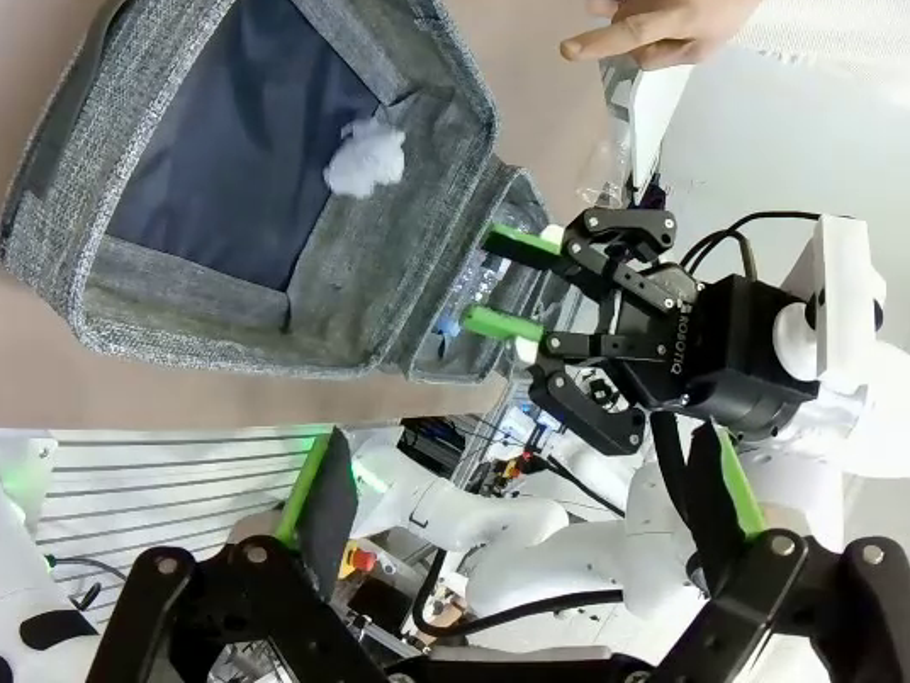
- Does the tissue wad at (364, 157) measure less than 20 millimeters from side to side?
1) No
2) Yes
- 1
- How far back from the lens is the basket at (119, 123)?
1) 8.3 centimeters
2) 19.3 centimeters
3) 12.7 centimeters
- 2
